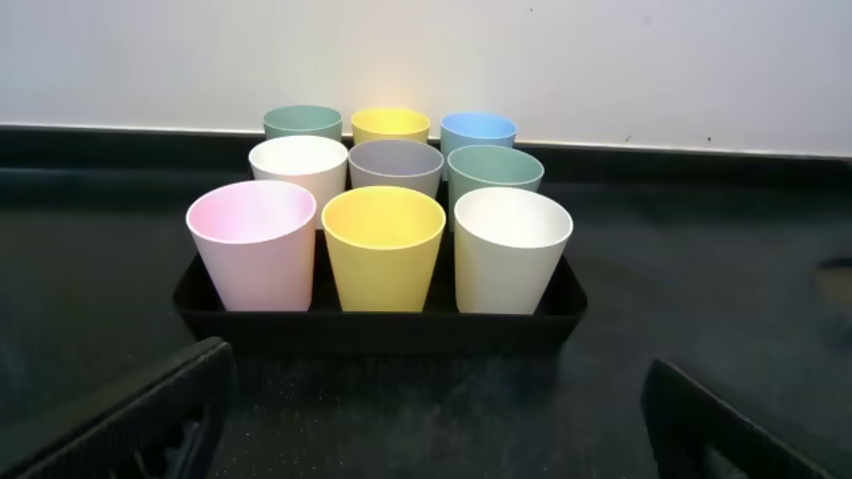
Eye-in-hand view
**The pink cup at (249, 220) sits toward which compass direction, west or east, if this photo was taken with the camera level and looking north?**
west

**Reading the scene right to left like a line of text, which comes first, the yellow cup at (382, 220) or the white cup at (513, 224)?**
the white cup

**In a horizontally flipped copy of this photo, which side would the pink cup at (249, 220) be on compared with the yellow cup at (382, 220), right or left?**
right

